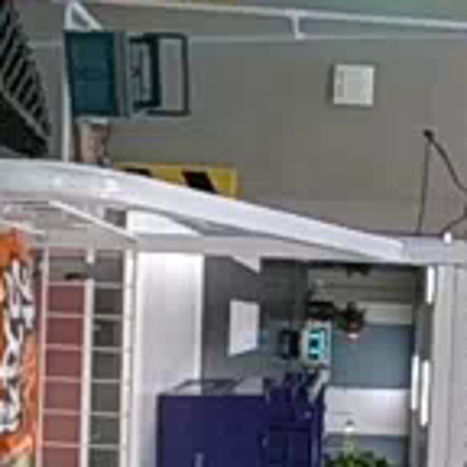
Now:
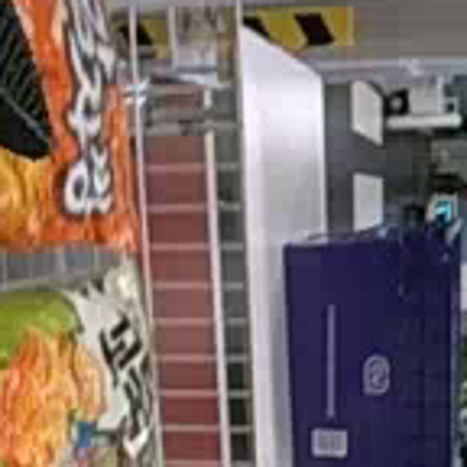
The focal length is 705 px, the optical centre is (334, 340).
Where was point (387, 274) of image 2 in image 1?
[253, 426]
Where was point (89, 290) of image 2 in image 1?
out of view
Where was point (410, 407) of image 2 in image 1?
out of view
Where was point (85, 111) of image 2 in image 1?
[9, 361]
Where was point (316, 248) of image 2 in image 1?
[188, 397]
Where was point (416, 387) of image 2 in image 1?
out of view
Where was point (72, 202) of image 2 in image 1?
out of view
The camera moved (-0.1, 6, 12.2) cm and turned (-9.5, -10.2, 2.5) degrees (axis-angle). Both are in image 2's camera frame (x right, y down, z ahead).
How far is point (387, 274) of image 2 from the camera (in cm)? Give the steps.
In image 1: (253, 426)
Lens distortion: small
With the camera's turn undone = (253, 426) rotated by (9.5, 10.2, -2.5) degrees = (381, 309)
Shift in y = 309 − 274 = 35 px
Pixels from centre = 309 − 340 = -31 px
Depth = (focal length × move down − pixels from centre × move ahead) ÷ shift = (705 × 6 − (-31) × 12.2) ÷ 35 = (4230 − (-378.2)) ÷ 35 = 4608.2 ÷ 35 = 131.7 cm
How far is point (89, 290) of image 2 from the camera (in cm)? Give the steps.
In image 1: out of view, so can't triangulate
Depth by eye ≈ 40.7 cm
